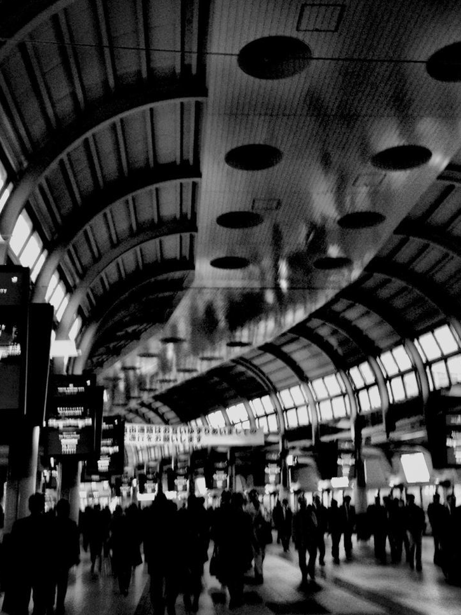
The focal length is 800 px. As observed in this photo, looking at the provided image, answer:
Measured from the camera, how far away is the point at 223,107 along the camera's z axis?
15851 millimetres

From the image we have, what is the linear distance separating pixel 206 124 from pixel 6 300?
21.7 ft

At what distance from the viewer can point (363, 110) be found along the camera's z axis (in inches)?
640

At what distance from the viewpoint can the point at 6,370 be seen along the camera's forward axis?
11870mm

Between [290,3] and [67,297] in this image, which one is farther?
[67,297]

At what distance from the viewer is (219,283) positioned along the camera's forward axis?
2846cm

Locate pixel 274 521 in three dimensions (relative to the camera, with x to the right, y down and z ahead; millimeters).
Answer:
(2030, 9835, 37132)

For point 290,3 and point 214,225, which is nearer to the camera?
point 290,3

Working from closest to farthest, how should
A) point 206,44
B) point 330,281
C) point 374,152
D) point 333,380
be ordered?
point 206,44
point 374,152
point 330,281
point 333,380

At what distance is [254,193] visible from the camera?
20.7 m

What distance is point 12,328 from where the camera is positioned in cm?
1196

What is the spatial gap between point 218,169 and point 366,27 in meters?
6.56

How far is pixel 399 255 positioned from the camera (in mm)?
34424

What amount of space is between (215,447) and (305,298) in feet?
86.8

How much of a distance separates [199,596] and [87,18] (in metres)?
11.5

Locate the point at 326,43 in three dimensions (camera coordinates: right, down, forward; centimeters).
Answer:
(166, -456, 1359)

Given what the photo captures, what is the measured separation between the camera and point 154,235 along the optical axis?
86.5 ft

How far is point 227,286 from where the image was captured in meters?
28.9

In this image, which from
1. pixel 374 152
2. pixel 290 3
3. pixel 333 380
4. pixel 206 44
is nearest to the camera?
pixel 290 3

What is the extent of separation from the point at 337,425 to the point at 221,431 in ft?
28.5

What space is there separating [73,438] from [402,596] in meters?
10.6

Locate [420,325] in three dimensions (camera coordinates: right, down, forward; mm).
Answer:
(9574, 908, 40312)

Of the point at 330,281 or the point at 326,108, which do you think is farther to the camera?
the point at 330,281
